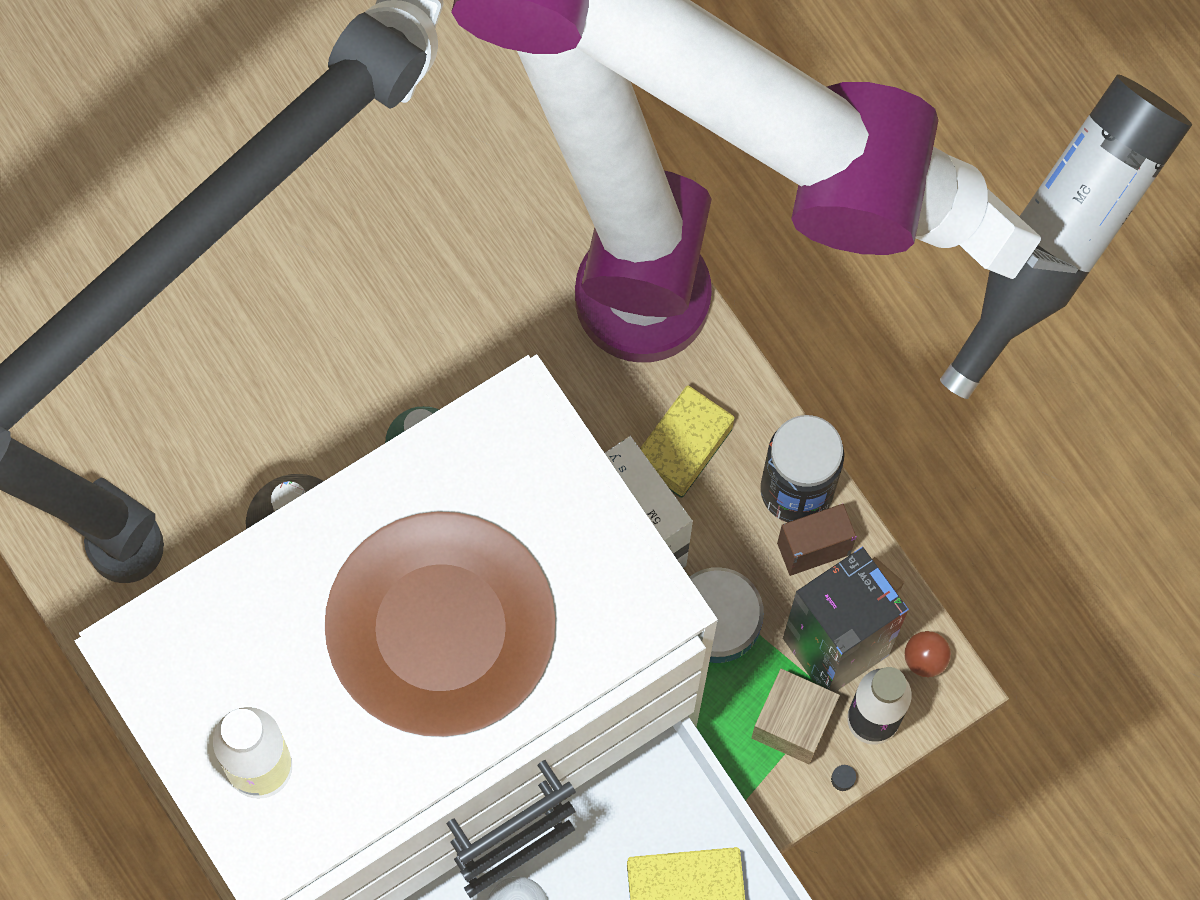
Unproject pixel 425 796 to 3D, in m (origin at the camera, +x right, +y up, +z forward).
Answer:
(-0.135, -0.269, 2.537)

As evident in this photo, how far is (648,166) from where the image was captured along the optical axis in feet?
9.106

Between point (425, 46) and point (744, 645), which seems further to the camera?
point (744, 645)

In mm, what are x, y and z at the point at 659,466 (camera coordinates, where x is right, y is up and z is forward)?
(56, -15, 3051)

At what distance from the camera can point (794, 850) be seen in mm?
3911

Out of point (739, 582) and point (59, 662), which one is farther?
point (59, 662)

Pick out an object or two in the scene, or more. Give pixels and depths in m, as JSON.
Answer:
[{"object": "cap", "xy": [843, 777], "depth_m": 2.996}, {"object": "plate", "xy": [439, 624], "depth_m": 2.571}]

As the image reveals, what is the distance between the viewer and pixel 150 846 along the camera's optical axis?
3.905m

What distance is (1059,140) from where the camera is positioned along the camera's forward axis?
4167mm

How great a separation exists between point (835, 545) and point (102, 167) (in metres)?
0.805

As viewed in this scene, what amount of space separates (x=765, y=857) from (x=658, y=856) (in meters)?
0.094

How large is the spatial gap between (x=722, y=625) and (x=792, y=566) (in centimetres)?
8.6

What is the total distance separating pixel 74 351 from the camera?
249.0cm

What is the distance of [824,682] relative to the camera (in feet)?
9.815

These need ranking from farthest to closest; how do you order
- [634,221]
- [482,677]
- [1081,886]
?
[1081,886] > [634,221] > [482,677]

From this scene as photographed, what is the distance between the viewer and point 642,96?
4178 millimetres

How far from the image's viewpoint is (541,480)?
102.69 inches

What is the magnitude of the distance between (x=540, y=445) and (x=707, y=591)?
1.487 ft
